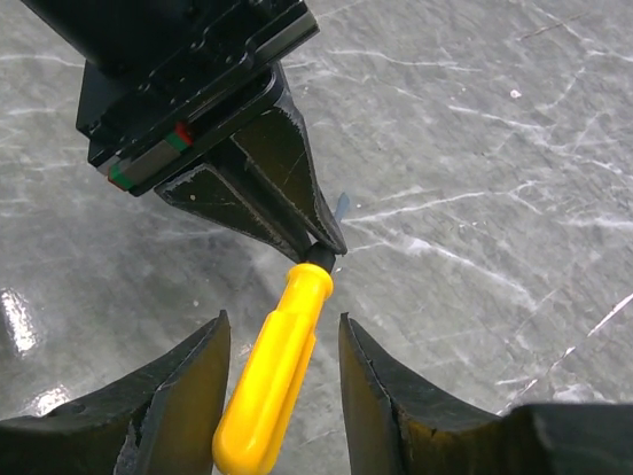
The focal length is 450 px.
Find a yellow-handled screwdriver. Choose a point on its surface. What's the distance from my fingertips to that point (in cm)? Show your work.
Where the fingertips would meet: pixel (282, 329), depth ~ 14.9 cm
Yellow-handled screwdriver: pixel (252, 425), depth ~ 12.5 cm
Forward = object depth - fingertip depth = 12.5 - 14.9 = -2.4 cm
Right of the fingertips ~ -0.7 cm
Down from the fingertips ~ 2.4 cm
Distance = sqrt(forward**2 + right**2 + down**2) = sqrt((-2.4)**2 + (-0.7)**2 + 2.4**2) = 3.5 cm
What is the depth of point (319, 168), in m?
0.31
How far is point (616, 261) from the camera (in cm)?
33.1
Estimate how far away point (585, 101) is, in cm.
38.9
